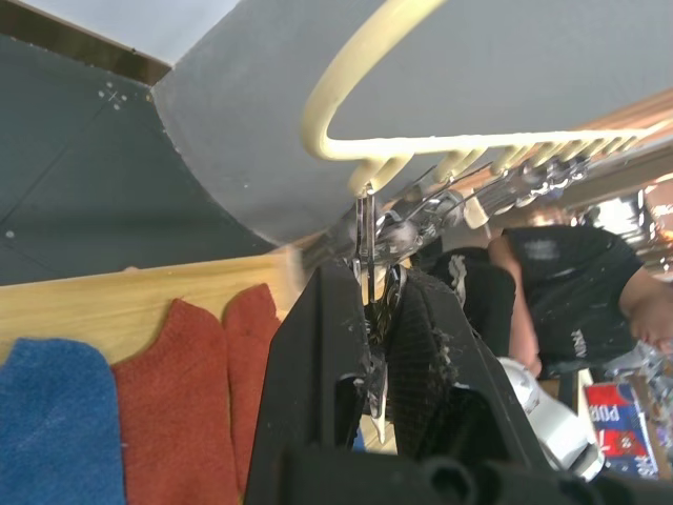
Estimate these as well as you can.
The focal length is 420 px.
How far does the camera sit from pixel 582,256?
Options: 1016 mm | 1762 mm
1016 mm
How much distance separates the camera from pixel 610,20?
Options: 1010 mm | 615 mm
615 mm
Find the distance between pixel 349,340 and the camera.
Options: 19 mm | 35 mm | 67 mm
67 mm
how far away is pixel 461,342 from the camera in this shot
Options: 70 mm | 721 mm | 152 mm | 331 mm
70 mm
